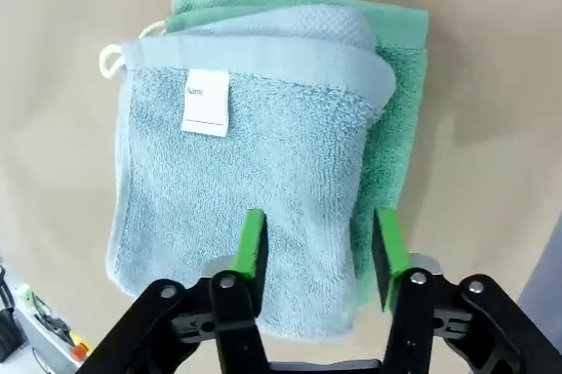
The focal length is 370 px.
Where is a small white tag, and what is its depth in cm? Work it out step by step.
Position in the image: (205, 102)
Edges: (203, 134), (210, 70)
Size in the image = √((210 − 203)² + (134 − 70)²) = 64 px
Real size ≈ 3.3 cm
Depth = focal length × real size / size in the image = 370 × 3.3 / 64 = 19.1 cm
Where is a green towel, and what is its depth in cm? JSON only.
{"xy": [403, 100], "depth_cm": 18.2}
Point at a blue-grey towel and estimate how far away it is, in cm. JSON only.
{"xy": [243, 183], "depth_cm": 18.7}
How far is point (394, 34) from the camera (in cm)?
17.3
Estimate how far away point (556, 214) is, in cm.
18.7
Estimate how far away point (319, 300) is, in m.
0.185
